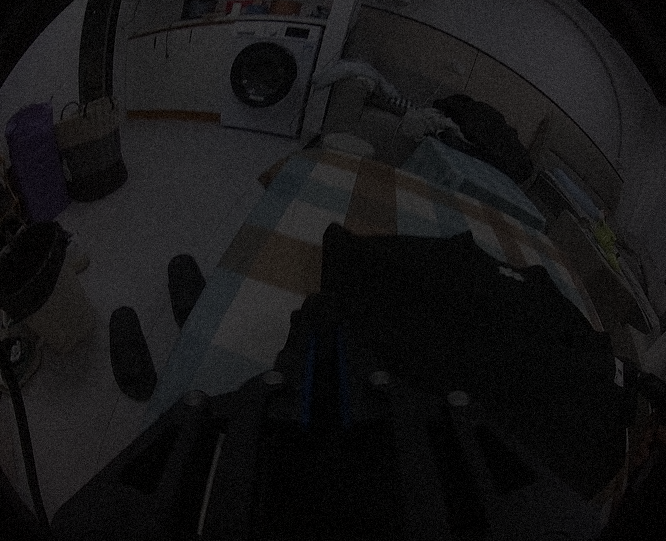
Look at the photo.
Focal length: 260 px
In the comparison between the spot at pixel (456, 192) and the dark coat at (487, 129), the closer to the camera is the spot at pixel (456, 192).
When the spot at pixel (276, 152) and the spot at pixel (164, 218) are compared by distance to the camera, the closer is the spot at pixel (164, 218).
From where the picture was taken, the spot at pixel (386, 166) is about seventeen inches away.
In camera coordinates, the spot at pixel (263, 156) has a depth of fifty-five inches.
